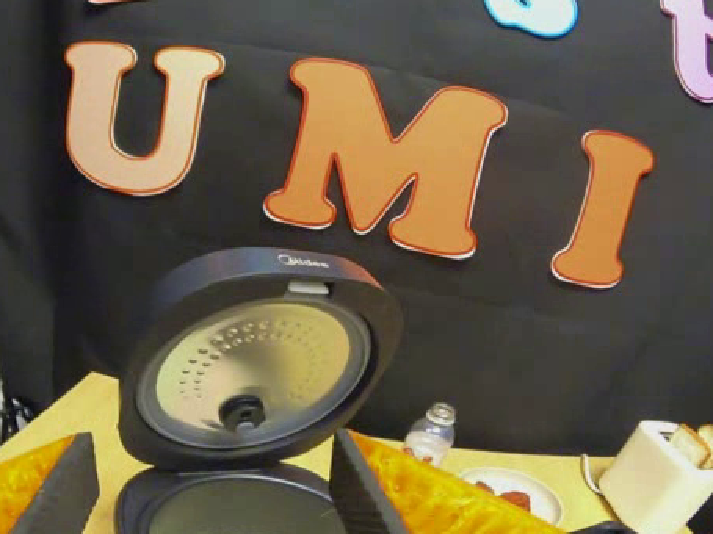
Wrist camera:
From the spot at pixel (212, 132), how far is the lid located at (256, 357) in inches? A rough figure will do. 21 inches or so.
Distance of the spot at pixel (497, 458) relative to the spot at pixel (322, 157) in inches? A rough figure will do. approx 27 inches
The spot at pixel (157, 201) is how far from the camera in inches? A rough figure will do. About 32 inches from the camera.
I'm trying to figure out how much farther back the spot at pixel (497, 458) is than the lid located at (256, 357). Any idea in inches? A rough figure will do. Around 18 inches deeper.
